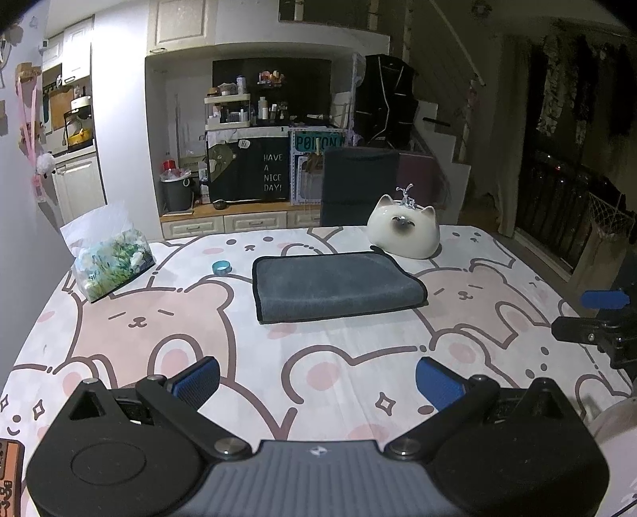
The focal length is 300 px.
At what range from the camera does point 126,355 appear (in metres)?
0.388

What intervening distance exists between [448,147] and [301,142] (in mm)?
1240

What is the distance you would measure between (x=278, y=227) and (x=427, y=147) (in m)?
1.376

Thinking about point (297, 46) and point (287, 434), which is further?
point (297, 46)

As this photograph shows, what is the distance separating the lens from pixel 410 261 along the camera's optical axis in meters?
0.653

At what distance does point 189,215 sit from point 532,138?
131.13 inches

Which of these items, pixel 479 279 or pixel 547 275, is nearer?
pixel 479 279

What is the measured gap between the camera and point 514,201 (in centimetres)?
253.6

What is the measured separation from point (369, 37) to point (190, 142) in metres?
1.660

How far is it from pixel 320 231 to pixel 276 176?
1585 millimetres

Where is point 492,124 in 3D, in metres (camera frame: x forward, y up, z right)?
(2.400, 1.771, 1.863)

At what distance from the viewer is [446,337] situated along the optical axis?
463mm

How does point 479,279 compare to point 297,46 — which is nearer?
point 479,279

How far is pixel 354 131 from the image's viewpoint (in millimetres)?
1907

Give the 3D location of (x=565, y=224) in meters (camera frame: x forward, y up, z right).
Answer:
(2.060, 0.633, 2.386)

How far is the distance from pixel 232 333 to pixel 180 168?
2298 mm

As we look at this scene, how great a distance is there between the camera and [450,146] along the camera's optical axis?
83.26 inches

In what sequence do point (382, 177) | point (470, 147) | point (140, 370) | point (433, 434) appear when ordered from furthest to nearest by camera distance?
point (470, 147)
point (382, 177)
point (140, 370)
point (433, 434)

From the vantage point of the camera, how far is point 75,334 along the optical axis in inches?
15.89

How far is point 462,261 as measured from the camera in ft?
2.199

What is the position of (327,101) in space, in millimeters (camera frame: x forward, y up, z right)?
(2132, 1587, 87)

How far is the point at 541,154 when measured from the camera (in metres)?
2.120

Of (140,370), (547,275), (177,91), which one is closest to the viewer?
(140,370)
